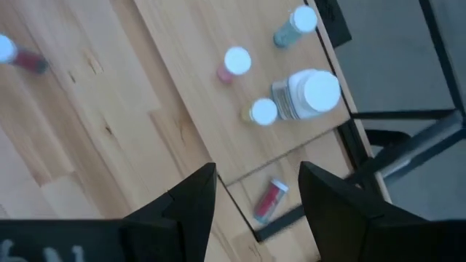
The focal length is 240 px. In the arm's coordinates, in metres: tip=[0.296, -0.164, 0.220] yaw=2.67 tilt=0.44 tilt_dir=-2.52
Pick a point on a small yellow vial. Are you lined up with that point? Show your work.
Small yellow vial: at (263, 113)
Going straight down, the gripper lands at: (212, 151)
Gap right in the image ≈ 0.042 m
Gap up in the image ≈ 0.041 m
Image right, in the arm's axes = (cos(yaw), sin(yaw)) = (cos(2.67), sin(2.67)) = (-0.891, 0.454)
Image up, in the arm's axes = (-sin(yaw), cos(yaw)) = (-0.454, -0.891)
Move = gap right × image right + gap up × image up = 0.042 × (-0.891, 0.454) + 0.041 × (-0.454, -0.891) = (-0.056, -0.017) m
New position = tip + move = (0.296, -0.164) + (-0.056, -0.017) = (0.240, -0.181) m
Length of the move = √((-0.056)² + (-0.017)²) = 0.059 m
Lined up (within 0.02 m)? 0.059 ≥ 0.02, so no
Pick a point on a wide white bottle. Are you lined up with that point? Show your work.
Wide white bottle: at (306, 96)
Going straight down, the gripper lands at: (212, 151)
Gap right in the image ≈ 0.077 m
Gap up in the image ≈ 0.055 m
Image right, in the arm's axes = (cos(yaw), sin(yaw)) = (cos(2.67), sin(2.67)) = (-0.891, 0.454)
Image up, in the arm's axes = (-sin(yaw), cos(yaw)) = (-0.454, -0.891)
Move = gap right × image right + gap up × image up = 0.077 × (-0.891, 0.454) + 0.055 × (-0.454, -0.891) = (-0.094, -0.014) m
New position = tip + move = (0.296, -0.164) + (-0.094, -0.014) = (0.202, -0.178) m
Length of the move = √((-0.094)² + (-0.014)²) = 0.095 m
Lined up (within 0.02 m)? 0.095 ≥ 0.02, so no
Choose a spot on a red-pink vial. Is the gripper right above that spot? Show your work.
Red-pink vial: at (271, 198)
Going straight down, the gripper lands at: (212, 151)
Gap right in the image ≈ 0.088 m
Gap up in the image ≈ -0.070 m
Image right, in the arm's axes = (cos(yaw), sin(yaw)) = (cos(2.67), sin(2.67)) = (-0.891, 0.454)
Image up, in the arm's axes = (-sin(yaw), cos(yaw)) = (-0.454, -0.891)
Move = gap right × image right + gap up × image up = 0.088 × (-0.891, 0.454) + (-0.070) × (-0.454, -0.891) = (-0.047, 0.102) m
New position = tip + move = (0.296, -0.164) + (-0.047, 0.102) = (0.249, -0.062) m
Length of the move = √((-0.047)² + 0.102²) = 0.112 m
Lined up (within 0.02 m)? 0.112 ≥ 0.02, so no
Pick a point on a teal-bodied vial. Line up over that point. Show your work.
Teal-bodied vial: at (294, 25)
Going straight down, the gripper lands at: (212, 151)
Gap right in the image ≈ 0.075 m
Gap up in the image ≈ 0.133 m
Image right, in the arm's axes = (cos(yaw), sin(yaw)) = (cos(2.67), sin(2.67)) = (-0.891, 0.454)
Image up, in the arm's axes = (-sin(yaw), cos(yaw)) = (-0.454, -0.891)
Move = gap right × image right + gap up × image up = 0.075 × (-0.891, 0.454) + 0.133 × (-0.454, -0.891) = (-0.127, -0.084) m
New position = tip + move = (0.296, -0.164) + (-0.127, -0.084) = (0.169, -0.248) m
Length of the move = √((-0.127)² + (-0.084)²) = 0.152 m
Lined up before moving (within 0.02 m)? 0.152 ≥ 0.02, so no
